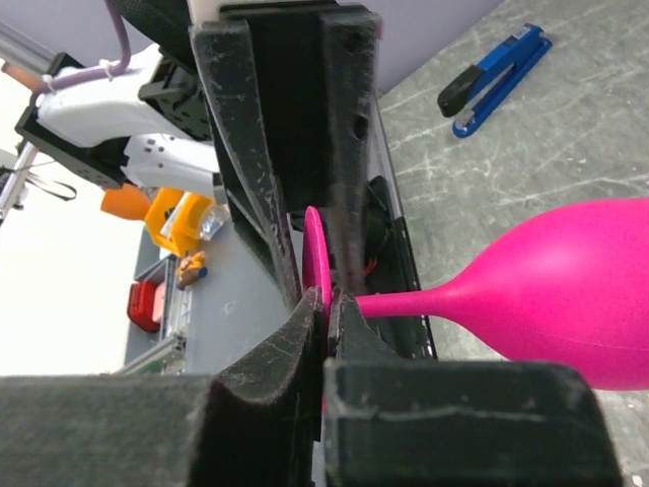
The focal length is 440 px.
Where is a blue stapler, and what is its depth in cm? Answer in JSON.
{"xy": [496, 66], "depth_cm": 51.8}
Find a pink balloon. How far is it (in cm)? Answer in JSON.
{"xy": [643, 294], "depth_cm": 14.5}
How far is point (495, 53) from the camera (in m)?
0.522
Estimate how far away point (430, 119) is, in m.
0.621
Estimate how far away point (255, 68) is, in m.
0.178
